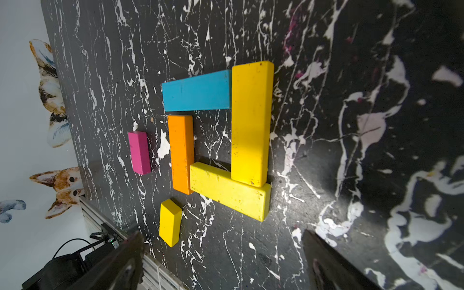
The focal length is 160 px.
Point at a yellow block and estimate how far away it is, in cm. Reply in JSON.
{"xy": [247, 198], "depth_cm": 14.3}
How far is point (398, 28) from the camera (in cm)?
8.5
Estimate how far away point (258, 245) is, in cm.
16.6
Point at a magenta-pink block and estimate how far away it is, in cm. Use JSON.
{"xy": [137, 137], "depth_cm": 23.6}
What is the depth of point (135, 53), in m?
0.223
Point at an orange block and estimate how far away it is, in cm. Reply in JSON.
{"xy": [179, 123], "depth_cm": 17.7}
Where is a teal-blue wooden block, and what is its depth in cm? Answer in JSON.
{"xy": [202, 92], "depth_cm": 15.0}
